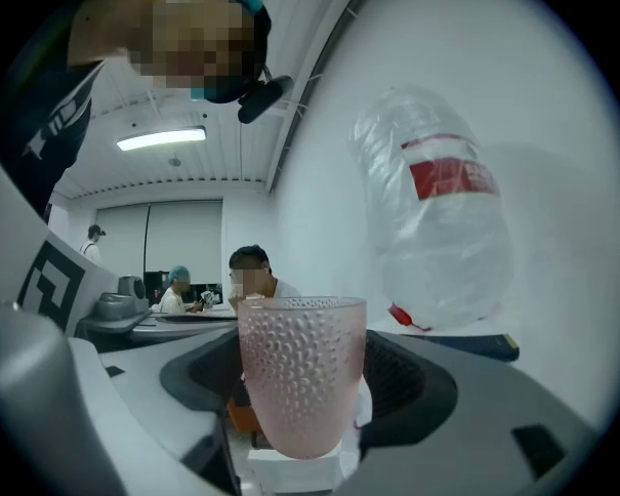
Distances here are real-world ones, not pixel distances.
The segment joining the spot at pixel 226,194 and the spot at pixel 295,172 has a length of 1.89 metres.
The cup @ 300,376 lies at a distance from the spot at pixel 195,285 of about 3.37 metres.
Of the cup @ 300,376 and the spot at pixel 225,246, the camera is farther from the spot at pixel 225,246.
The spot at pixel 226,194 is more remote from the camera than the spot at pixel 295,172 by 1.10 metres.
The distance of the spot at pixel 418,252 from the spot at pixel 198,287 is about 3.36 metres.
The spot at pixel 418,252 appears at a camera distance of 0.18 metres.
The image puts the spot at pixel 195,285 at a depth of 2.51 metres.
